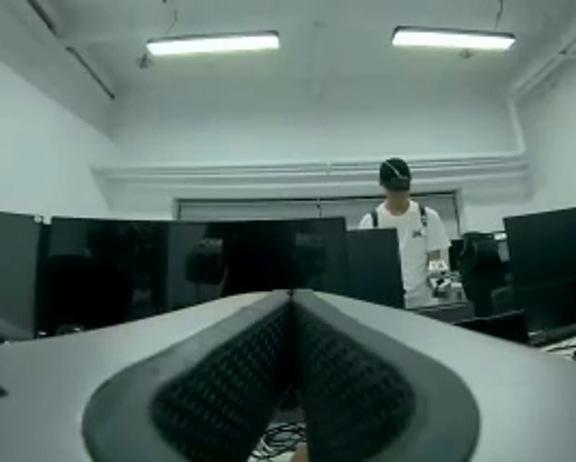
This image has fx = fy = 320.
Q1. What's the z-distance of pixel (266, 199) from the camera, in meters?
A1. Approximately 3.974 meters.

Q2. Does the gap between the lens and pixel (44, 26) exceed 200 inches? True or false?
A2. False.

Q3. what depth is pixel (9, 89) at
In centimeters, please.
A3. Approximately 206.4 centimeters.

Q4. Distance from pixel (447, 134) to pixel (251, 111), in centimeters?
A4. Approximately 237.9 centimeters.

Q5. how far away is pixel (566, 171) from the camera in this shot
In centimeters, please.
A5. Approximately 287.6 centimeters.

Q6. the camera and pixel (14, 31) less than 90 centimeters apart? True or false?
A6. False.

